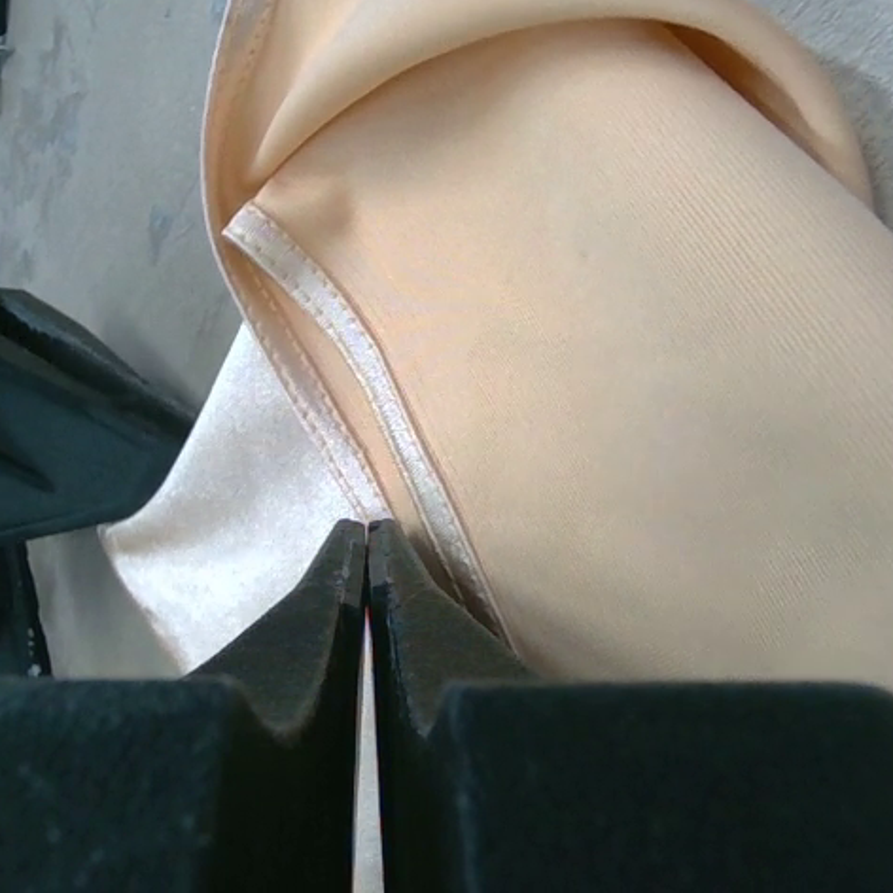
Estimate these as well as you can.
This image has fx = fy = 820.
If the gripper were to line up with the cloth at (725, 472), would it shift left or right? Right
